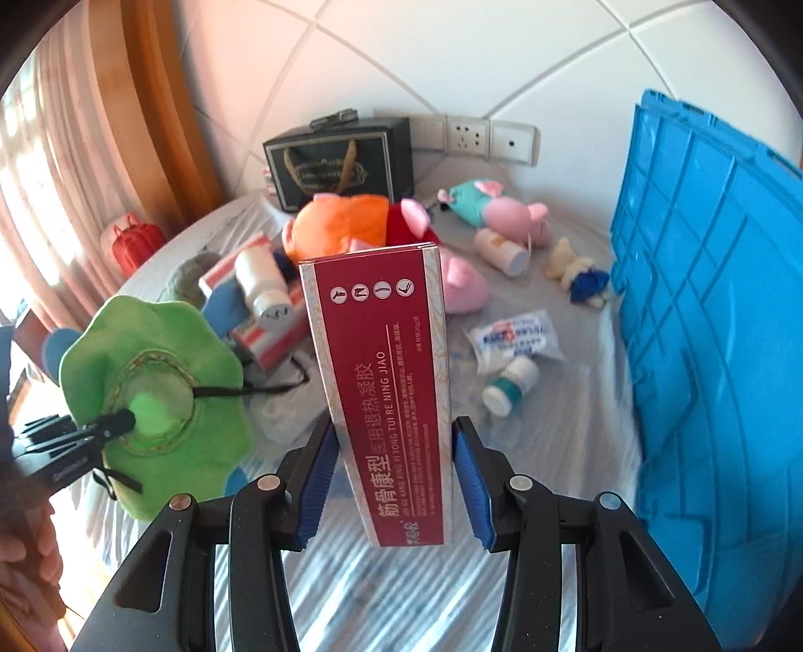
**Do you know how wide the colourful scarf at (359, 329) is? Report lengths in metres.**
There isn't a colourful scarf in this view.

**Can the hand, opened 0.019 metres, get around the red box at (387, 381)?**
No.

